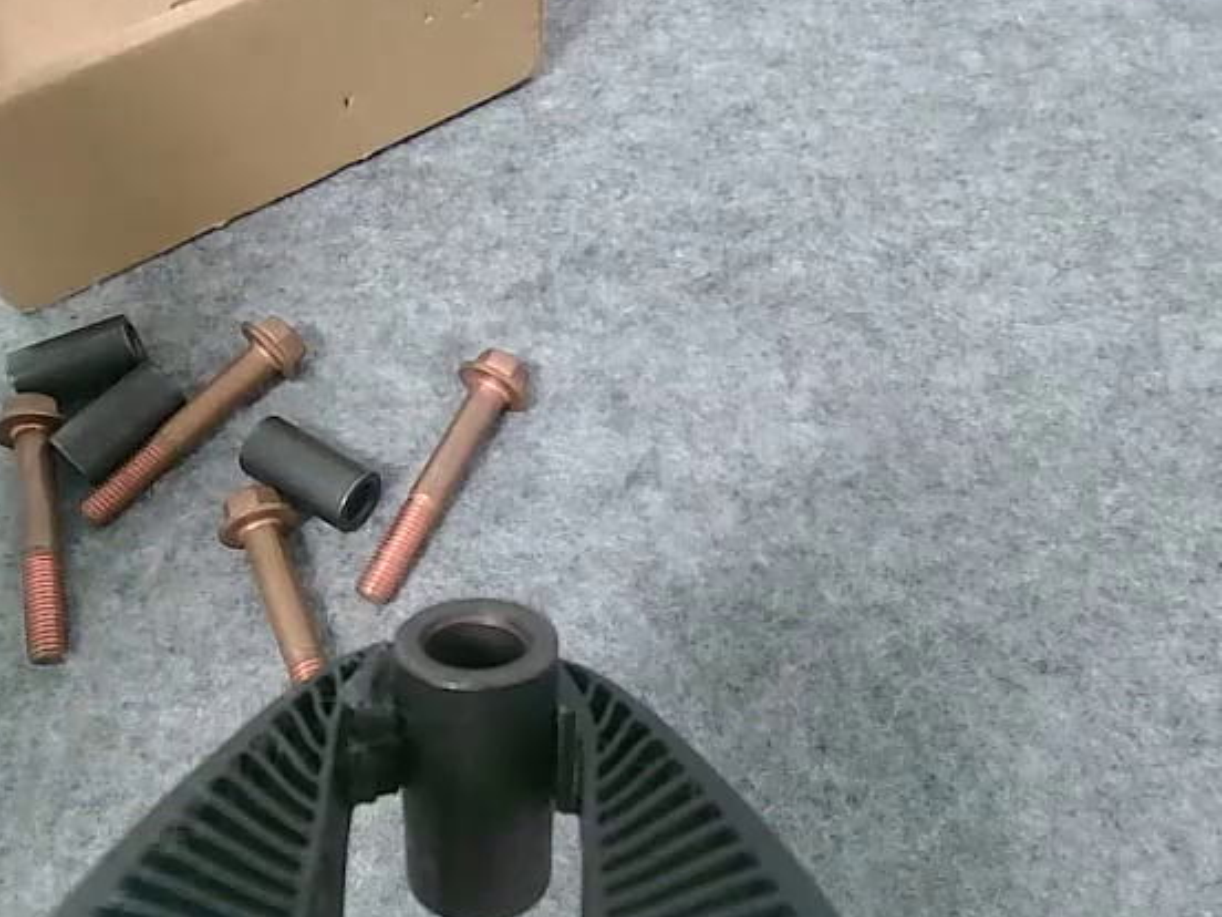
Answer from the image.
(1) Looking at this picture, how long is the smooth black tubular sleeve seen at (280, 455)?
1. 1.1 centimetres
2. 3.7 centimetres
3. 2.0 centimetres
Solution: 2
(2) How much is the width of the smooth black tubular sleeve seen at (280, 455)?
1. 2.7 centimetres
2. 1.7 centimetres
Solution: 2
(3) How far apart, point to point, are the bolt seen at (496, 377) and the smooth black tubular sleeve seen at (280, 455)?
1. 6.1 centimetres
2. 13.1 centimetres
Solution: 1
